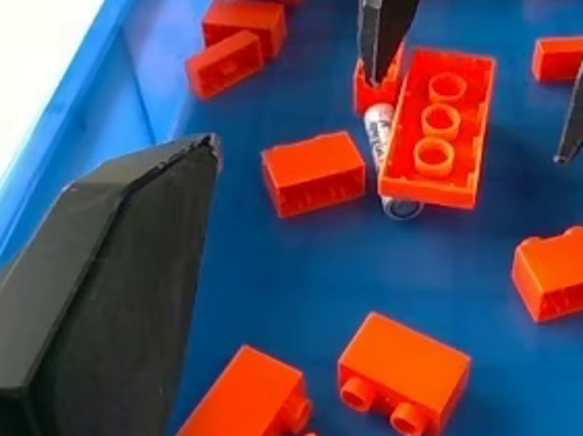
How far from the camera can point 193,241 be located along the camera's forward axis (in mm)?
96

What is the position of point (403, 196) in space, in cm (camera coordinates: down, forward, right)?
(-0.7, 25.0, 3.4)

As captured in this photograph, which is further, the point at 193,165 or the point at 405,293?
the point at 405,293

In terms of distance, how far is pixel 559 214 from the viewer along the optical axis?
0.863 ft

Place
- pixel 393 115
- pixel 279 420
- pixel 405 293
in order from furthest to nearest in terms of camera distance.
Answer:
1. pixel 393 115
2. pixel 405 293
3. pixel 279 420

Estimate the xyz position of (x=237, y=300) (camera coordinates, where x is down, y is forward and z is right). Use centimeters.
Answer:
(2.4, 25.0, -1.5)

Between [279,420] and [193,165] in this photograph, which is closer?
[193,165]

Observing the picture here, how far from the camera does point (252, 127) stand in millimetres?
303

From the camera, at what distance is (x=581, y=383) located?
8.74 inches

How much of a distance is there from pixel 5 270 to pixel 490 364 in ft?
0.588

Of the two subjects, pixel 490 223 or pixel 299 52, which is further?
pixel 299 52

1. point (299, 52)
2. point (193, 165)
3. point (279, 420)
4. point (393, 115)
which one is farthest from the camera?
point (299, 52)

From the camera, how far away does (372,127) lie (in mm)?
282

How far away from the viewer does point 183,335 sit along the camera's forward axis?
0.300 ft

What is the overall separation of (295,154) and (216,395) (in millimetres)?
87

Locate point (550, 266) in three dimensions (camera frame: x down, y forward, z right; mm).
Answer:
(15, 232, 75)

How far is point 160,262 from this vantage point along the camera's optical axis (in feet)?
0.275

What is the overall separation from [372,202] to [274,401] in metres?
0.085

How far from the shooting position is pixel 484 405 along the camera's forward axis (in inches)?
8.69

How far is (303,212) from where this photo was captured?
10.69 inches

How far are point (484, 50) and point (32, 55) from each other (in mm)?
186

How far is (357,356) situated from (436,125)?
0.284 feet

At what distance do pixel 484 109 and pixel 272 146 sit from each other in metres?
0.077
